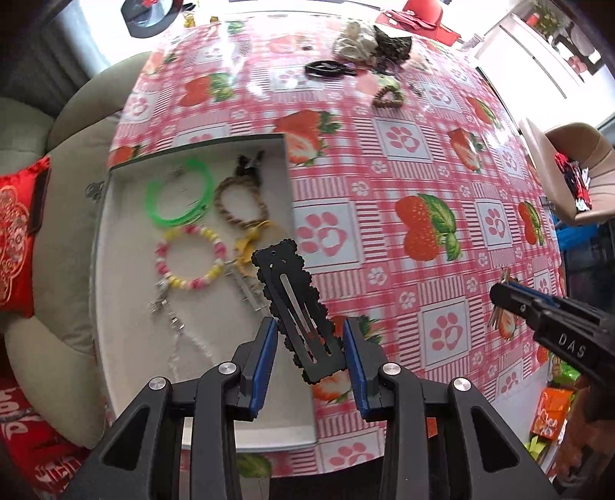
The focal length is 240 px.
Between the spot at pixel column 448, row 128 and the spot at pixel column 128, row 177, the one lying at greater depth is the spot at pixel column 448, row 128.
Between the white tray at column 127, row 307 and the spot at pixel column 469, row 107, the more distant from the lens is the spot at pixel column 469, row 107.
By my estimate, the spot at pixel column 288, row 356 is 8.0 in from the camera.
In camera coordinates, the spot at pixel column 429, row 343 has a depth of 8.8 in.
